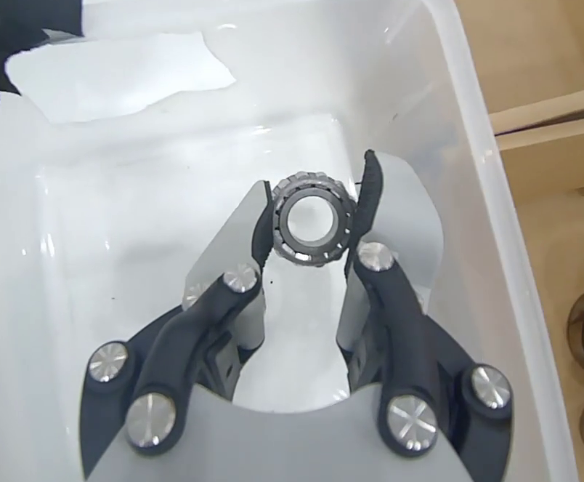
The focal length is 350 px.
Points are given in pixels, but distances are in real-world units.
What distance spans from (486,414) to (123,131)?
0.639ft

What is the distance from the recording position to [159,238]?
0.18 m

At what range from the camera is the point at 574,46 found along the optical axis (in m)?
0.20

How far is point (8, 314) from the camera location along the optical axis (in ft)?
0.58

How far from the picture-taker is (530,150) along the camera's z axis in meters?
0.13

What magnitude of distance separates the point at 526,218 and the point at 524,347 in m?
0.13

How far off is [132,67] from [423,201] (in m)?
0.11

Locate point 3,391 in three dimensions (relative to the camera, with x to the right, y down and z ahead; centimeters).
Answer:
(-14.2, 7.4, 17.6)

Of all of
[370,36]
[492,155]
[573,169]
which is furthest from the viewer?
[573,169]

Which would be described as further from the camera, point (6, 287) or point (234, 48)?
point (6, 287)

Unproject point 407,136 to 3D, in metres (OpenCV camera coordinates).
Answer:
(0.046, -0.041, 0.133)

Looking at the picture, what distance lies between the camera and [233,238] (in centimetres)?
10.2

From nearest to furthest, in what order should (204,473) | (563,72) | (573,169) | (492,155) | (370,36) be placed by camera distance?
(204,473)
(492,155)
(370,36)
(573,169)
(563,72)

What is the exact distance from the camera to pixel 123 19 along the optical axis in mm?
91

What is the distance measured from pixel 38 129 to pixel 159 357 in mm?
173

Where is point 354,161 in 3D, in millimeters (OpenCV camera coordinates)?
(33, -44, 189)

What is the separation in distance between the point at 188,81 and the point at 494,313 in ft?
0.46

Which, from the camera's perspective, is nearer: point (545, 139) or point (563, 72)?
point (545, 139)

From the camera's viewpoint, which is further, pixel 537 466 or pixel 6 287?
pixel 6 287

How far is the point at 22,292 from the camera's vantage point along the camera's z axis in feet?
0.58

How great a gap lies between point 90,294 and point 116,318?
0.02 meters

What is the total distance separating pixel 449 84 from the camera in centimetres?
10.0

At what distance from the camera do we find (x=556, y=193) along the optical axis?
20.0 centimetres
